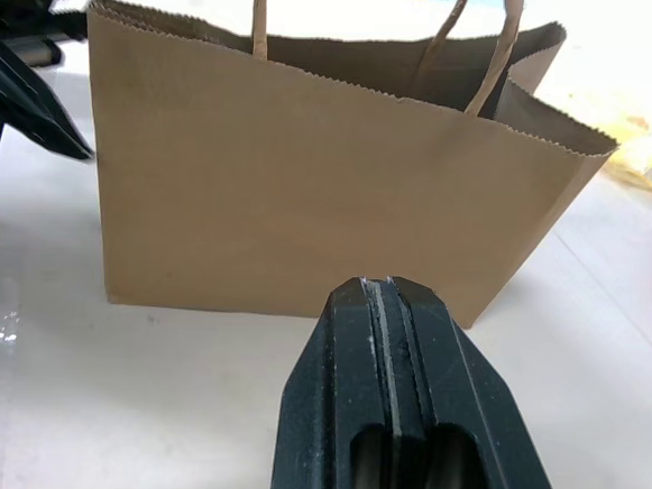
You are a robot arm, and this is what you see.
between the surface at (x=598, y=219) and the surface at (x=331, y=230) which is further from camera the surface at (x=598, y=219)
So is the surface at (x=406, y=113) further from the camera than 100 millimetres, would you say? yes
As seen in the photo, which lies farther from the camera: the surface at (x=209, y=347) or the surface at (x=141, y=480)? the surface at (x=209, y=347)
